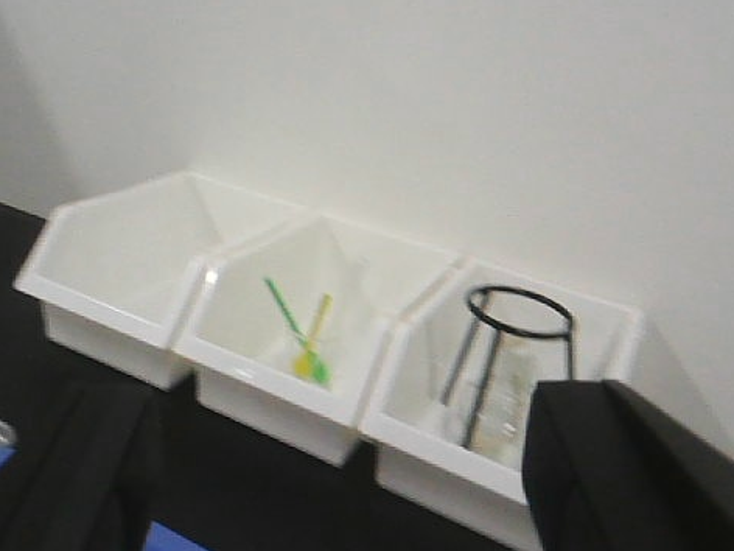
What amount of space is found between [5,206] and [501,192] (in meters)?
0.626

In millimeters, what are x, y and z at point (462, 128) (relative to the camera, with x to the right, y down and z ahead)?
(86, -133, 690)

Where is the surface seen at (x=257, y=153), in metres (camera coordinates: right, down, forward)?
(-0.114, -0.126, 0.785)

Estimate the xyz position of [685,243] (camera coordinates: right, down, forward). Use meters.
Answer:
(0.262, -0.027, 0.646)

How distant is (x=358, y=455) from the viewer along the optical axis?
23.80 inches

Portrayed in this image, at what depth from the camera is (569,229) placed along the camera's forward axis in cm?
68.0

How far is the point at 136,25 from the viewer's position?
0.794 meters

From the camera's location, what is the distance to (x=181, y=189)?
79.5 cm

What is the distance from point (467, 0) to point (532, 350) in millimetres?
303

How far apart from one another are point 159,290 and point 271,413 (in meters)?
0.262

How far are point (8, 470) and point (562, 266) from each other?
0.636 m

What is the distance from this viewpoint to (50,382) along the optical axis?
0.627 metres

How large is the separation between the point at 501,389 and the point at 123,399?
0.499 metres

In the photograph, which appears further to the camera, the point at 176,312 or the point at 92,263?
the point at 92,263

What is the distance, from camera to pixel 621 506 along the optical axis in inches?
3.64

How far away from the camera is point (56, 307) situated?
63.5cm

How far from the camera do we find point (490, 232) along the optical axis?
2.332 feet

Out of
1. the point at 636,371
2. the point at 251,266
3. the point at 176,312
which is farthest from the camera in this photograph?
the point at 636,371

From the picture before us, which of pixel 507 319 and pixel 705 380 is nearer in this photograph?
pixel 507 319

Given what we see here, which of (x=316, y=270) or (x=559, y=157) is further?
(x=316, y=270)

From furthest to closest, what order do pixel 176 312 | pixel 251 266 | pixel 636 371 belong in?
pixel 636 371, pixel 251 266, pixel 176 312

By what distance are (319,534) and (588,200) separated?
35.6 cm

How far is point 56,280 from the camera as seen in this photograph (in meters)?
0.666
